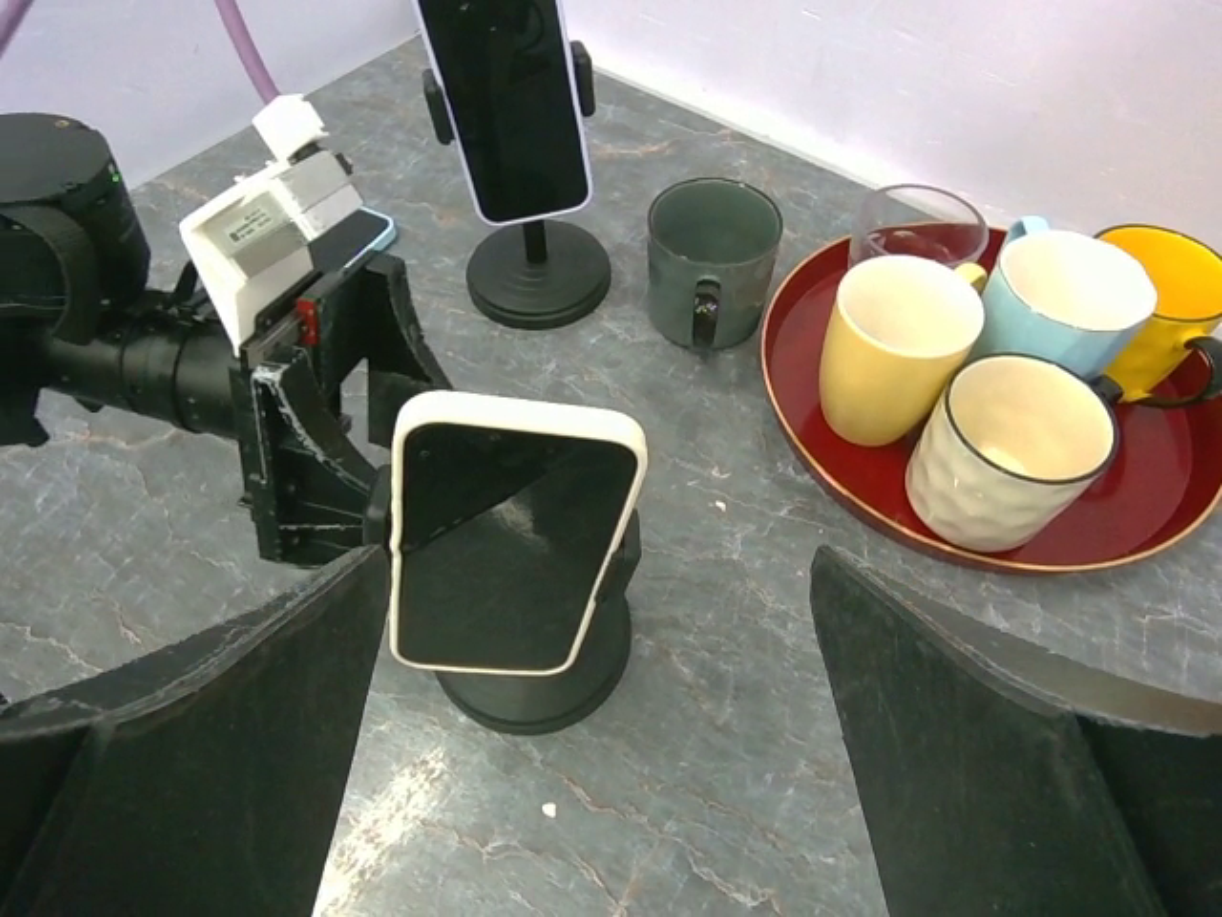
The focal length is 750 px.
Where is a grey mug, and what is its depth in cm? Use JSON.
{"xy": [715, 228], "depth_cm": 53.2}
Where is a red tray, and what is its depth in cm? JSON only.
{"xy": [1159, 488], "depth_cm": 46.7}
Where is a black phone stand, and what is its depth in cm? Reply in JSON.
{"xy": [541, 272], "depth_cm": 56.7}
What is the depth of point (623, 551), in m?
0.261
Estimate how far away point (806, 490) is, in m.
0.476
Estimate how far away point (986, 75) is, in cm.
56.7
